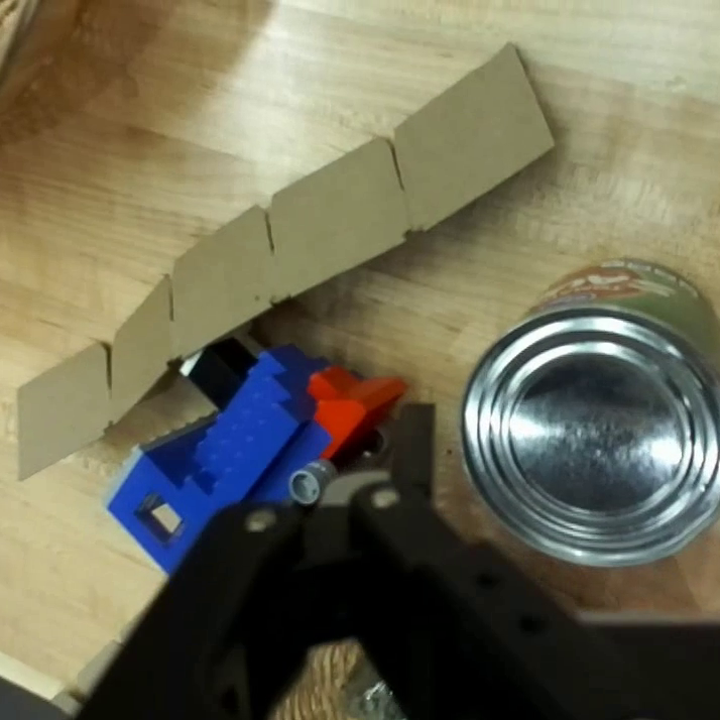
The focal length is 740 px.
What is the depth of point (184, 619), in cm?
9.1
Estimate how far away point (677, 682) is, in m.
0.083
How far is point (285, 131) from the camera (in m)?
0.260
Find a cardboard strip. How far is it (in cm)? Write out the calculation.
Position in the image: (475, 134)
Edge pixels: (402, 183), (534, 93)
Apparent size = √((534 − 402)² + (183 − 93)²) = 160 px
Physical size ≈ 4.9 cm
Depth = focal length × physical size ÷ apparent size = 740 × 4.9 ÷ 160 = 22.7 cm
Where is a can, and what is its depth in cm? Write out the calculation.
Position in the image: (601, 425)
Edge pixels: (517, 324), (714, 520)
Apparent size = √((714 − 517)² + (520 − 324)²) = 278 px
Physical size ≈ 6.4 cm
Depth = focal length × physical size ÷ apparent size = 740 × 6.4 ÷ 278 = 17.0 cm
